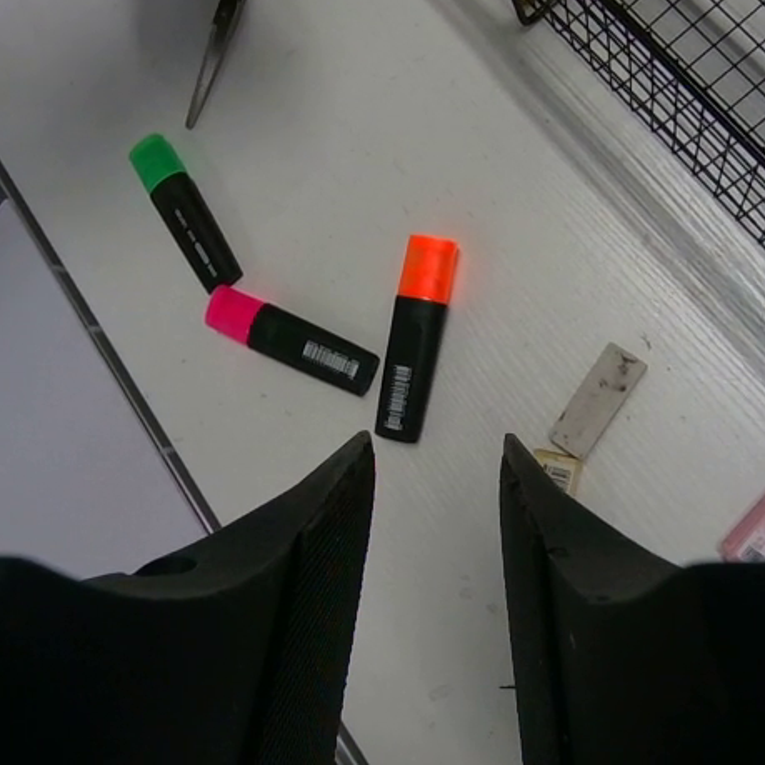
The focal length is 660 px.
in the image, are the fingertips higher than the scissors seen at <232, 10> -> No.
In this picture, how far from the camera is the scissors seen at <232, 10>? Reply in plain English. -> I'd say 388 mm.
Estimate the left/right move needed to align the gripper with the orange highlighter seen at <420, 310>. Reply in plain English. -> About 16 mm to the left.
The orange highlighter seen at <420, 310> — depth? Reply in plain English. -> Approximately 329 mm.
